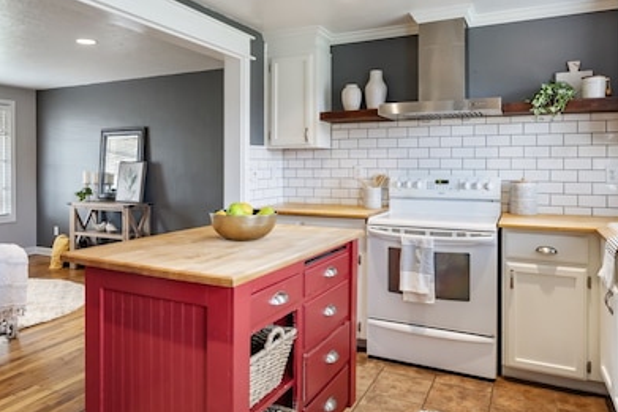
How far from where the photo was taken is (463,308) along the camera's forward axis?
9.75ft

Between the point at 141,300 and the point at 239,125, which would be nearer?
the point at 141,300

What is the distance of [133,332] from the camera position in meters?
1.59

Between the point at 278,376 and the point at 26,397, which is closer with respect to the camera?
the point at 278,376

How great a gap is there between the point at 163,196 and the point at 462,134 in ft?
11.5

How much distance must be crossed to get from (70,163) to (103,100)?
1031 millimetres

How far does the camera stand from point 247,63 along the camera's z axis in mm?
3572

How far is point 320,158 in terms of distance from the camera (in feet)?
13.2

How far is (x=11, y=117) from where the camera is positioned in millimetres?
6161

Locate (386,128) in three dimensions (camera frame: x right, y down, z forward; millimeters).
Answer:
(596, -614, 3779)

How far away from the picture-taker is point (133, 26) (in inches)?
100

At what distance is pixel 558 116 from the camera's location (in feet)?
10.8

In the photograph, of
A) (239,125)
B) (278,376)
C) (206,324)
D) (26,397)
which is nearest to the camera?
(206,324)

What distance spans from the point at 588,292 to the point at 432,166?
1.31 meters

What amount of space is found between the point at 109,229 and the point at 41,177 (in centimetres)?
175

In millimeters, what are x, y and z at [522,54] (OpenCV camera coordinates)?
(1454, -1049, 3335)

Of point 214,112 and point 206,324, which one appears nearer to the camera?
point 206,324

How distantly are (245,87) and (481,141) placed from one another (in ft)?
5.76

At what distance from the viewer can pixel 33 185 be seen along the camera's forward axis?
654cm

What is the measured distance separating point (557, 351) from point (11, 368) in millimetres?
3214

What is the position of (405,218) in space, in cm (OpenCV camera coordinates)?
(64, 7, 332)

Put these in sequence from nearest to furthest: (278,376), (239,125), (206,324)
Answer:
(206,324), (278,376), (239,125)

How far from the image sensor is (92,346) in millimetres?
1658
